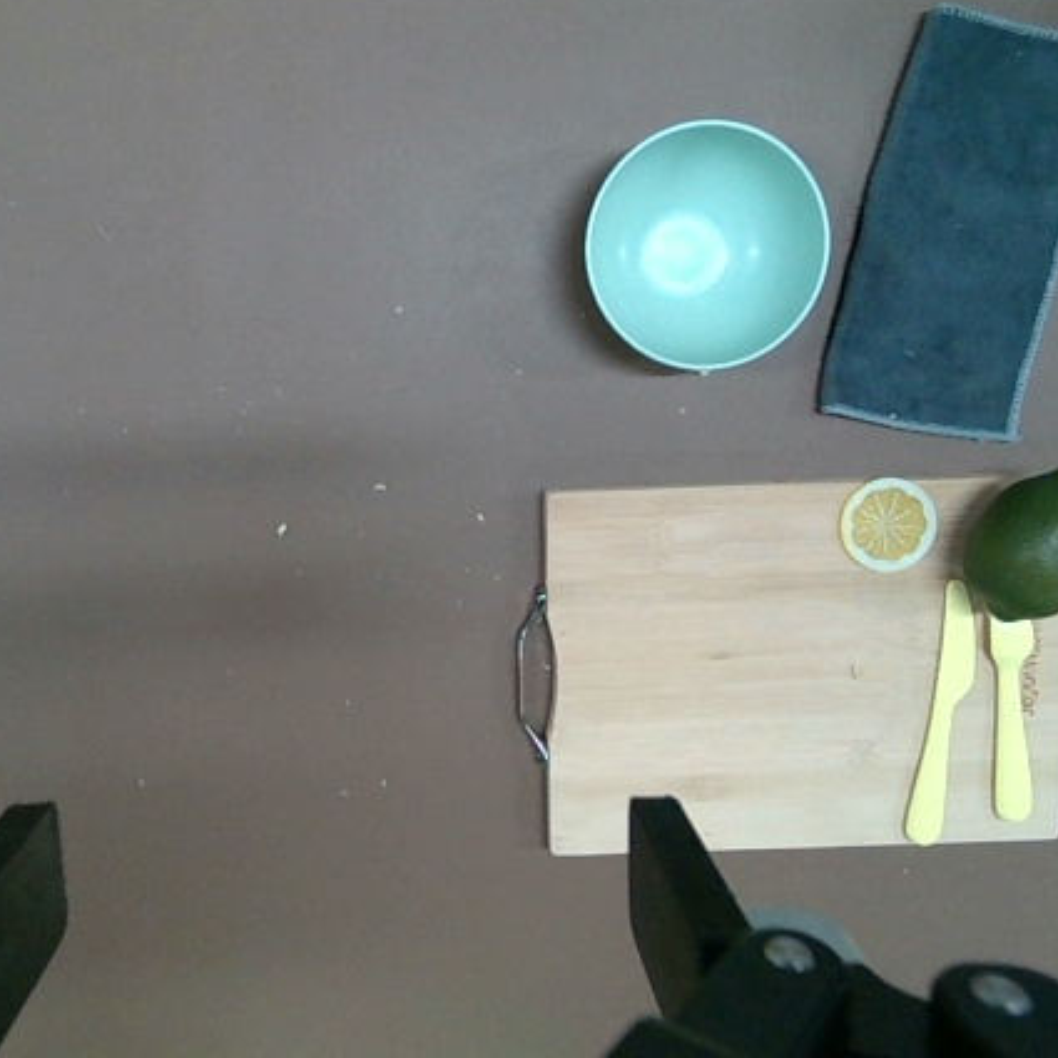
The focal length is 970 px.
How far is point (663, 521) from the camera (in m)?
0.582
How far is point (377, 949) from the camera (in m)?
0.635
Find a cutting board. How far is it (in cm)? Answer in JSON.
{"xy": [745, 673], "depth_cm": 59.6}
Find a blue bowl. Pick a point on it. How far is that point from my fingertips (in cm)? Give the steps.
Where the fingertips would meet: pixel (347, 815), depth ≈ 16.4 cm
Blue bowl: pixel (708, 247), depth ≈ 55.8 cm
Forward = object depth − fingertip depth = 55.8 − 16.4 = 39.4 cm
Right of the fingertips ≈ 18.3 cm
Down from the fingertips ≈ -18.6 cm
Distance = √(forward² + right² + down²) = √(39.4² + 18.3² + (-18.6)²) = 47.3 cm
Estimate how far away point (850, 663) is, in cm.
59.5
